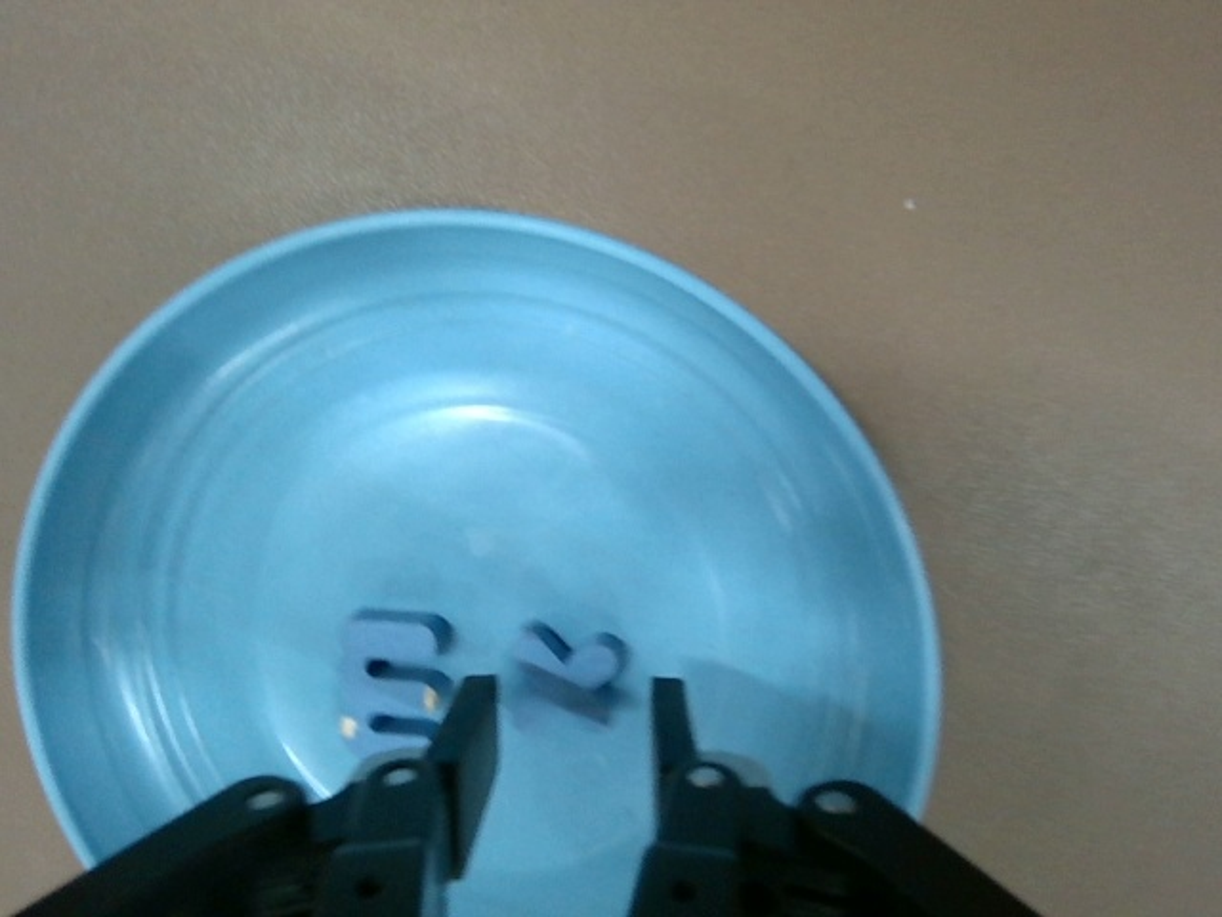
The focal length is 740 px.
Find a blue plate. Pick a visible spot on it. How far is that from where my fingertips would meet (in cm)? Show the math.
Where the fingertips would meet: pixel (570, 746), depth ≈ 16.4 cm
Blue plate: pixel (571, 746), depth ≈ 17.9 cm
Ahead = object depth − fingertip depth = 17.9 − 16.4 = 1.5 cm
Right of the fingertips ≈ -0.1 cm
Down from the fingertips ≈ 0.5 cm
Straight-line distance = √(ahead² + right² + down²) = √(1.5² + (-0.1)² + 0.5²) = 1.6 cm
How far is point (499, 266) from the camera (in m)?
0.151
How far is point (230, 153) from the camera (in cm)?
16.8
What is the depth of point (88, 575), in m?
0.167
